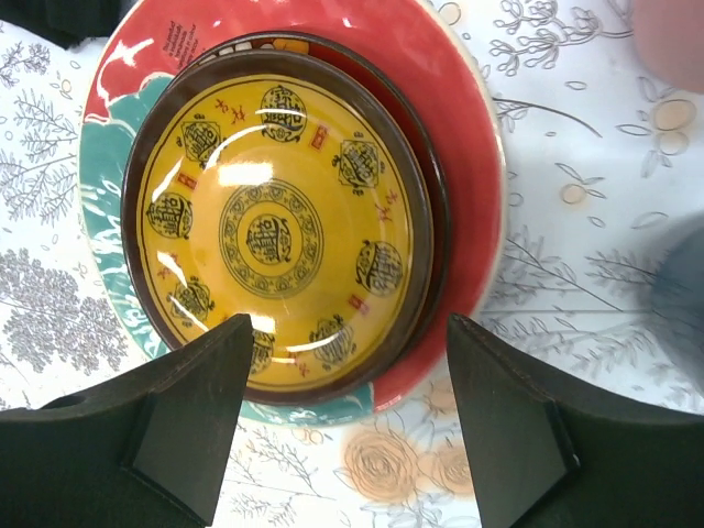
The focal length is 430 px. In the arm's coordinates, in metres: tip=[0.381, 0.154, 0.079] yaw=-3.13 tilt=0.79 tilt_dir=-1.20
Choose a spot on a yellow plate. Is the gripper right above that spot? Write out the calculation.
Yellow plate: at (275, 209)
Where the gripper would land: (375, 304)
Gap right in the image ~ -0.048 m
Gap up in the image ~ 0.039 m
Image right, in the arm's axes = (cos(yaw), sin(yaw)) = (cos(-3.13), sin(-3.13)) = (-1.000, -0.012)
Image up, in the arm's axes = (-sin(yaw), cos(yaw)) = (0.012, -1.000)
Move = gap right * image right + gap up * image up = -0.048 * (-1.000, -0.012) + 0.039 * (0.012, -1.000) = (0.048, -0.038) m
Goal = tip + move = (0.381, 0.154) + (0.048, -0.038) = (0.429, 0.116) m
Distance to move = sqrt(0.048**2 + (-0.038)**2) = 0.061 m
Lined up (within 0.02 m)? 0.061 >= 0.02, so no
